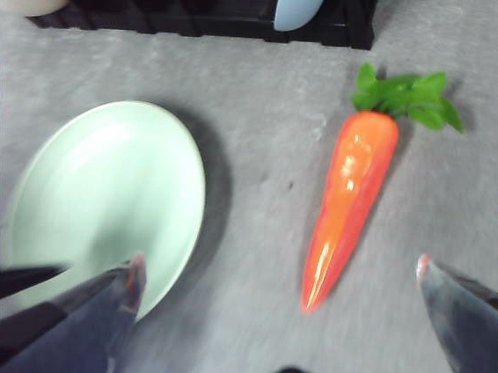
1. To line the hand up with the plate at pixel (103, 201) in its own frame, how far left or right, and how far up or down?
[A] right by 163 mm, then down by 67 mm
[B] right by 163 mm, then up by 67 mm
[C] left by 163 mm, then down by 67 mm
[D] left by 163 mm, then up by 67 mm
C
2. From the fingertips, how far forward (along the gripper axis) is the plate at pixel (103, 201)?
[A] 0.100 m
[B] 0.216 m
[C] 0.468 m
B
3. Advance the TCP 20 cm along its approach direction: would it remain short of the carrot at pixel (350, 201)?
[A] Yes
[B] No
B
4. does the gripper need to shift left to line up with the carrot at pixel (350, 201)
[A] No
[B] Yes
A
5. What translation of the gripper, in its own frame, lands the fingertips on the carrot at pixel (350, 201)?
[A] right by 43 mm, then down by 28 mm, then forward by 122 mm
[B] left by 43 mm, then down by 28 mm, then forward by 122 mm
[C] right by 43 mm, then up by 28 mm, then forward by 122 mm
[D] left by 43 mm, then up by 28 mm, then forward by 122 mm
A
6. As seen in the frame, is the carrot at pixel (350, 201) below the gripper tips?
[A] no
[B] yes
A
